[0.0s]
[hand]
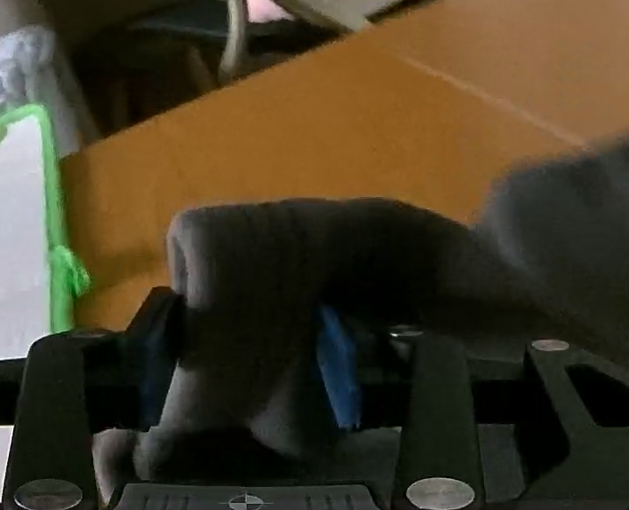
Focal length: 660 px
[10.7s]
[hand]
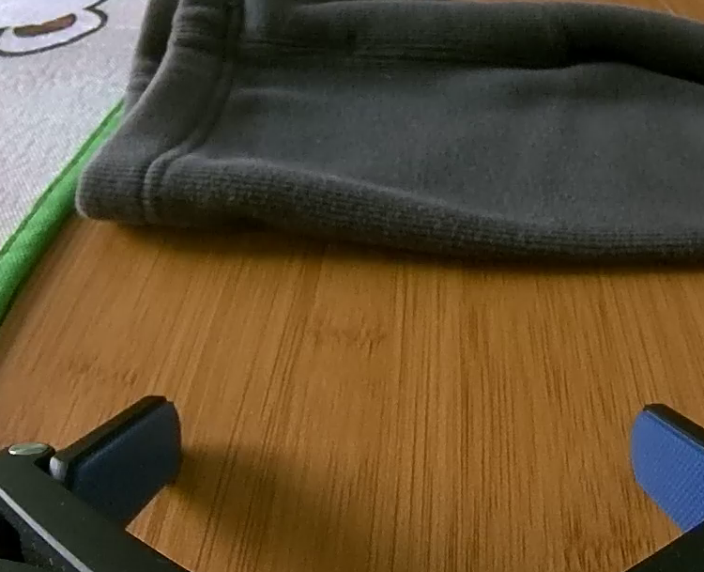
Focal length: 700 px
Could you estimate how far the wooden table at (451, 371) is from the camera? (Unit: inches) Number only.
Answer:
7.0
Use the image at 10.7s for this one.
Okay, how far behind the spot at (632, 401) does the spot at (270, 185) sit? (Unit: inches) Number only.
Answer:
1.4
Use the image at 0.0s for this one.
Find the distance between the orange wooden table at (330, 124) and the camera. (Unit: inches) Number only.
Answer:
16.5
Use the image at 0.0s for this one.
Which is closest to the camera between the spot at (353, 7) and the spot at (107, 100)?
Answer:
spot at (353, 7)
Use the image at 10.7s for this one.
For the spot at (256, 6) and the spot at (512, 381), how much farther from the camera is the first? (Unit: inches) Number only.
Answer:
4.0
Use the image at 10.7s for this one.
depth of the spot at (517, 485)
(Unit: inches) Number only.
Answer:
6.0
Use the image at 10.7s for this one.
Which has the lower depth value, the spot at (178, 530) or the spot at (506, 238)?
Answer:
spot at (178, 530)
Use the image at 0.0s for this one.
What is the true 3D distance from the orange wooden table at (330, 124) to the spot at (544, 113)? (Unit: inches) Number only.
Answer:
5.4
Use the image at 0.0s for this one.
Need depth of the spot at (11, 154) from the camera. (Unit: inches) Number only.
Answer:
20.2
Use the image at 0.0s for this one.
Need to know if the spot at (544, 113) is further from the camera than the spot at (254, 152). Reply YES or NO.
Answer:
NO.
